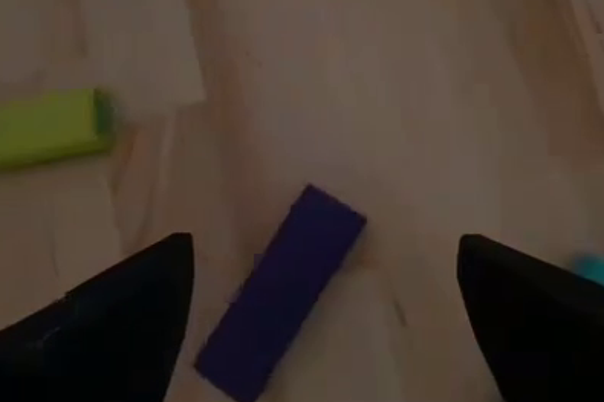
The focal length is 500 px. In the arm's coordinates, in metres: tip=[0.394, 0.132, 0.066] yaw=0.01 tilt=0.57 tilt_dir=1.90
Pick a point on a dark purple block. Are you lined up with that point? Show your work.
Dark purple block: pixel (280, 292)
Where the gripper would land: (350, 250)
Offset right in the picture ~ -0.024 m
Offset up in the picture ~ -0.015 m
Picture right, in the arm's axes = (cos(yaw), sin(yaw)) = (cos(0.01), sin(0.01)) = (1.000, 0.010)
Picture up, in the arm's axes = (-sin(yaw), cos(yaw)) = (-0.010, 1.000)
Move = offset right * picture right + offset up * picture up = -0.024 * (1.000, 0.010) + (-0.015) * (-0.010, 1.000) = (-0.024, -0.015) m
Target = tip + move = (0.394, 0.132) + (-0.024, -0.015) = (0.370, 0.117) m
Distance to move = sqrt((-0.024)**2 + (-0.015)**2) = 0.028 m
Lined up (within 0.02 m)? 0.028 >= 0.02, so no
